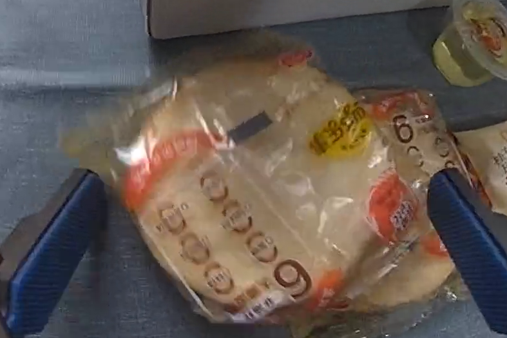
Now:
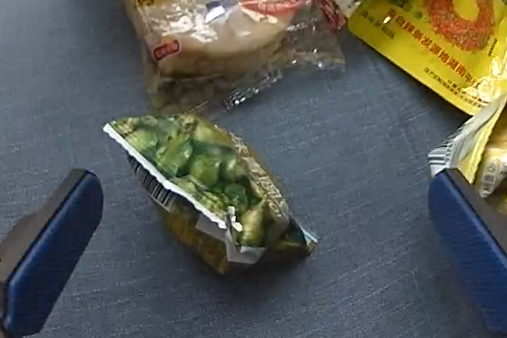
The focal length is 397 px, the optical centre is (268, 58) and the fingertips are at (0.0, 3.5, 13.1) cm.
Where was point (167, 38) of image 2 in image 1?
[330, 275]
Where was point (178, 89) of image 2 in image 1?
[327, 330]
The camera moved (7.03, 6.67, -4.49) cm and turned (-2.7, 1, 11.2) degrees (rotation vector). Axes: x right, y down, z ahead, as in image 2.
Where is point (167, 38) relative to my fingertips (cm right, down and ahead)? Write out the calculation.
In image 1: (330, 275)
Lens distortion: too large to triangulate
Estimated depth ≈ 15.1 cm
Right of the camera = (x - centre x) · depth / focal length = (167 - 268) · 15.1 / 397 = -3.8 cm
Down from the camera = (y - centre y) · depth / focal length = (38 - 58) · 15.1 / 397 = -0.8 cm
From the fingertips = (right, down, depth) - fingertips = (-3.8, -0.8, 15.1) - (0.0, 3.5, 13.1) = (-3.8, -4.3, 2.0) cm
Between the fingers? no
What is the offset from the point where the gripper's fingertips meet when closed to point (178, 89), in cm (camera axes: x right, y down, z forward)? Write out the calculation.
In image 1: (327, 330)
Lens distortion: too large to triangulate
Estimated depth ≈ 15.6 cm
Right of the camera = (x - centre x) · depth / focal length = (178 - 268) · 15.6 / 397 = -3.5 cm
Down from the camera = (y - centre y) · depth / focal length = (89 - 58) · 15.6 / 397 = 1.2 cm
From the fingertips = (right, down, depth) - fingertips = (-3.5, 1.2, 15.6) - (0.0, 3.5, 13.1) = (-3.5, -2.3, 2.5) cm
Between the fingers? no
